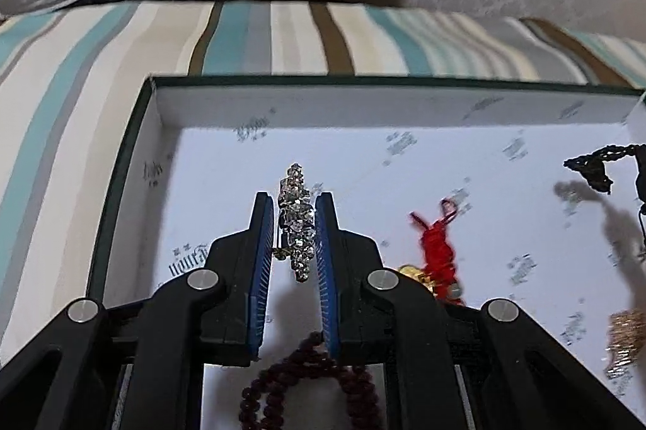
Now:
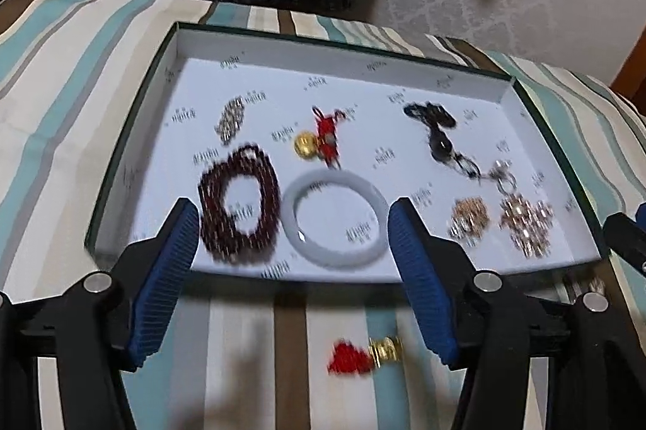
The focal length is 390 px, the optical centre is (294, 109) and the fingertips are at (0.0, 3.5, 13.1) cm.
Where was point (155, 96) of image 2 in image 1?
[134, 221]
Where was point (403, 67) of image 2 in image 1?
[521, 100]
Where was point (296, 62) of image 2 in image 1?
[362, 114]
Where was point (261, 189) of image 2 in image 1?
[348, 401]
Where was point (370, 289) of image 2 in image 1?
out of view
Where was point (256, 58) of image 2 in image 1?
[296, 116]
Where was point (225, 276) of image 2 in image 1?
out of view
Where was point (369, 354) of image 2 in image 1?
out of view
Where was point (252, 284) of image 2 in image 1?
out of view
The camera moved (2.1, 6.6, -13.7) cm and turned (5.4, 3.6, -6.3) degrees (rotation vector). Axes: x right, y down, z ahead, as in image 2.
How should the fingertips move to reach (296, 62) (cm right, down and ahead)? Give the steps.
In image 1: (362, 114)
Lens distortion: small
With the camera's turn undone = (362, 114) rotated by (-5.4, -3.6, 6.3) degrees = (334, 157)
Shift in y = 157 - 62 = 95 px
Pixels from centre = 157 - 109 = 48 px
Depth = (focal length * move down - pixels from centre * move ahead) / shift = (390 * 6.6 - 48 * (-13.7)) / 95 = (2574 - (-657.6)) / 95 = 3231.6 / 95 = 34.0 cm
Right of the camera = (x - centre x) * depth / focal length = (296 - 294) * 34.0 / 390 = 0.2 cm
Down from the camera = (y - centre y) * depth / focal length = (62 - 109) * 34.0 / 390 = -4.1 cm
From the fingertips = (right, down, depth) - fingertips = (0.2, -4.1, 34.0) - (0.0, 3.5, 13.1) = (0.2, -7.6, 20.9) cm
Between the fingers? no
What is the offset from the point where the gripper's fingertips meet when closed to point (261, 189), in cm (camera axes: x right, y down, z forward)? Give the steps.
In image 1: (348, 401)
Lens distortion: too large to triangulate
Estimated depth: about 23.0 cm
Right of the camera = (x - centre x) * depth / focal length = (261 - 294) * 23.0 / 390 = -1.9 cm
Down from the camera = (y - centre y) * depth / focal length = (189 - 109) * 23.0 / 390 = 4.7 cm
From the fingertips = (right, down, depth) - fingertips = (-1.9, 4.7, 23.0) - (0.0, 3.5, 13.1) = (-1.9, 1.2, 9.9) cm
Between the fingers? no
